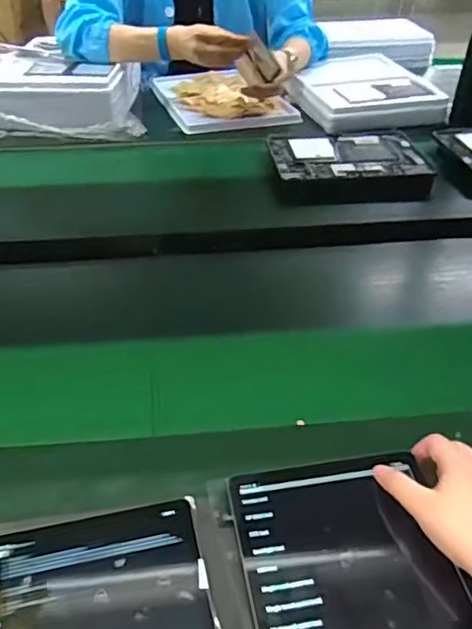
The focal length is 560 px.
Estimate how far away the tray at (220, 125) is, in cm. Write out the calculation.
Edges: (151, 84), (302, 121)
Physical size ≈ 33.8 cm
Size in the image = sqrt((302 - 151)^2 + (121 - 84)^2) = 155 px
Depth = focal length * physical size / size in the image = 560 * 33.8 / 155 = 122.1 cm
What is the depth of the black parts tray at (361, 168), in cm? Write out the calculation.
Edges: (273, 171), (432, 165)
Physical size ≈ 27.9 cm
Size in the image = sqrt((432 - 273)^2 + (171 - 165)^2) = 159 px
Depth = focal length * physical size / size in the image = 560 * 27.9 / 159 = 98.3 cm
